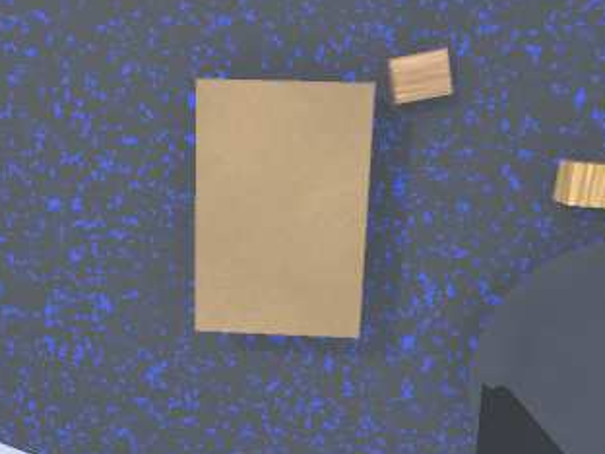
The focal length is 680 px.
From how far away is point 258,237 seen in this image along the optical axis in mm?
369

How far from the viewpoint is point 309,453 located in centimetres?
44.7

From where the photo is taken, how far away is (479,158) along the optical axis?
0.414 metres

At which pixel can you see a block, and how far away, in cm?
(419, 76), 39.0 cm

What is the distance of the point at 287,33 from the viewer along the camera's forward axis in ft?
1.318

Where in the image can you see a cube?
(584, 183)

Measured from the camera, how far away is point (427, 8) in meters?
0.400

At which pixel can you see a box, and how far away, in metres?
(282,206), 0.366 metres

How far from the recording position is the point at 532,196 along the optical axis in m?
0.418

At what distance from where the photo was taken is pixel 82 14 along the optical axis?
40.0 cm
